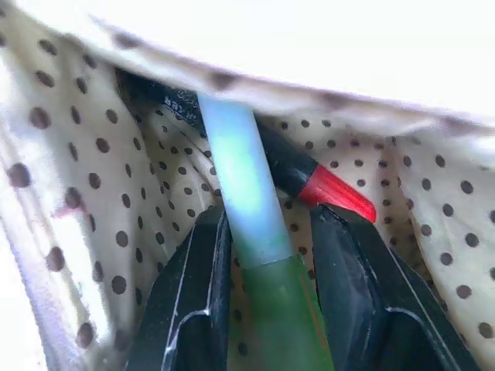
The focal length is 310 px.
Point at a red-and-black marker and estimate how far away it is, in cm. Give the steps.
Pixel: (298, 174)
Edges: (299, 197), (321, 166)
Size in the image = √((321 − 299)² + (197 − 166)²) = 38 px
Real size ≈ 1.4 cm
Depth = focal length × real size ÷ size in the image = 310 × 1.4 ÷ 38 = 11.4 cm
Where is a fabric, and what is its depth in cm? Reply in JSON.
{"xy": [109, 179], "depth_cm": 7.3}
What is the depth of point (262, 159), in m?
0.092
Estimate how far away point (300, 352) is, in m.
0.082
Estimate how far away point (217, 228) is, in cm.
7.8
